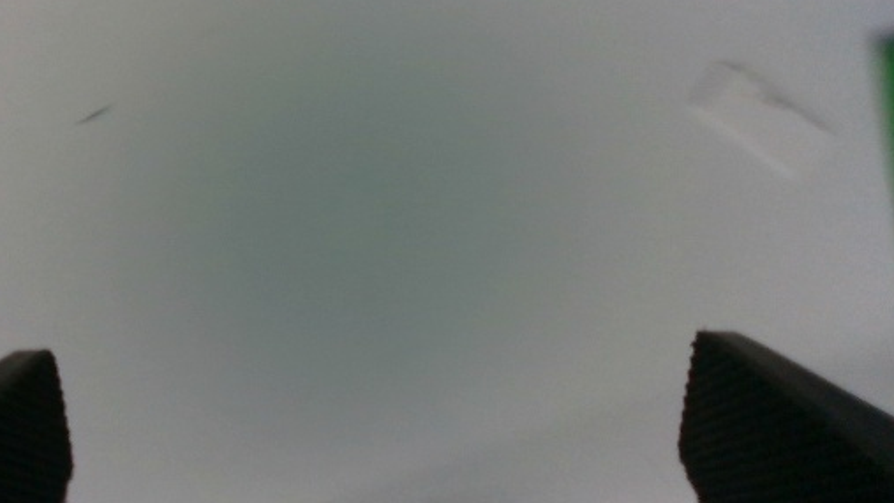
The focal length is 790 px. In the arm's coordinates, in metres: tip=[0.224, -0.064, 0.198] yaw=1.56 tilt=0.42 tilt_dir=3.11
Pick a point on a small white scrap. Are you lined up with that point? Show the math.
Small white scrap: pixel (757, 119)
Spot straight below the gripper: (357, 334)
Gap right in the image ≈ 0.157 m
Gap up in the image ≈ 0.085 m
Image right, in the arm's axes = (cos(yaw), sin(yaw)) = (cos(1.56), sin(1.56)) = (0.011, 1.000)
Image up, in the arm's axes = (-sin(yaw), cos(yaw)) = (-1.000, 0.011)
Move = gap right * image right + gap up * image up = 0.157 * (0.011, 1.000) + 0.085 * (-1.000, 0.011) = (-0.083, 0.158) m
New position = tip + move = (0.224, -0.064) + (-0.083, 0.158) = (0.141, 0.094) m
Length of the move = sqrt((-0.083)^2 + 0.158^2) = 0.178 m
Lined up (within 0.02 m)? 0.178 >= 0.02, so no
